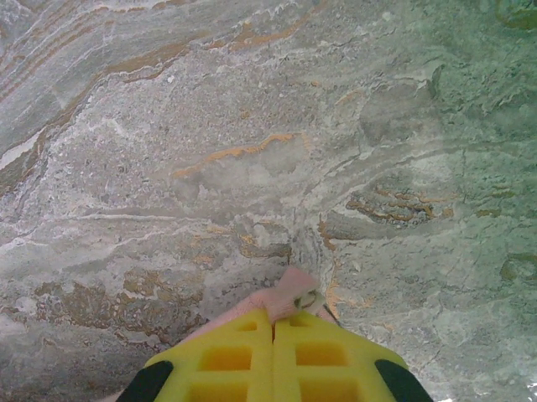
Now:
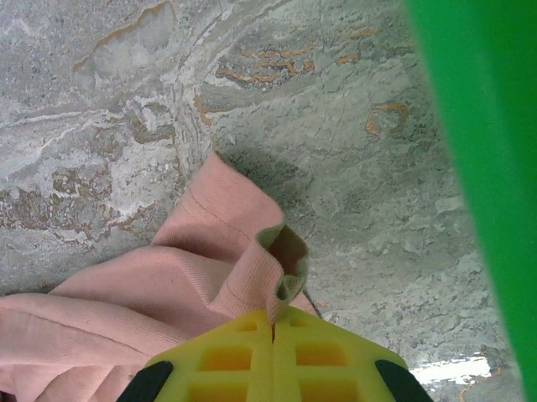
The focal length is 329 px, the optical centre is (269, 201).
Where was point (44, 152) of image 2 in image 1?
[118, 251]
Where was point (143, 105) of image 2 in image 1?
[255, 221]
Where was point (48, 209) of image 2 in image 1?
[111, 308]
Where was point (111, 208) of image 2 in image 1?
[198, 315]
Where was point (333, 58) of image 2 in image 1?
[473, 209]
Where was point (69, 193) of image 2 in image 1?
[144, 294]
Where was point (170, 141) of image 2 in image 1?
[284, 259]
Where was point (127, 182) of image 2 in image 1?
[224, 292]
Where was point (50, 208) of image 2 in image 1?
[115, 307]
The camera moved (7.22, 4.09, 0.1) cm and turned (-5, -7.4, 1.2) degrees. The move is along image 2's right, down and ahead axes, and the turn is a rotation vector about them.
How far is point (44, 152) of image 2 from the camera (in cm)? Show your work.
Same point in image 1: (118, 251)
Lens distortion: small
Corrected for the turn = (118, 251) rotated by (5, 7.4, -1.2) degrees = (169, 223)
Disparity in x = 169 - 44 = 125 px
Pixels from centre = 169 - 269 = -100 px
Depth = (focal length * move right - pixels from centre * move ahead) / disparity = (329 * 7.22 - (-100) * 0.1) / 125 = (2375.38 - (-10)) / 125 = 2385.38 / 125 = 19.1 cm
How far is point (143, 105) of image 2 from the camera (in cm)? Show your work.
Same point in image 1: (255, 221)
Lens distortion: small
Corrected for the turn = (255, 221) rotated by (5, 7.4, -1.2) degrees = (298, 192)
Disparity in x = 298 - 143 = 155 px
Pixels from centre = 298 - 269 = 29 px
Depth = (focal length * move right - pixels from centre * move ahead) / disparity = (329 * 7.22 - 29 * 0.1) / 155 = (2375.38 - 2.9) / 155 = 2372.48 / 155 = 15.3 cm
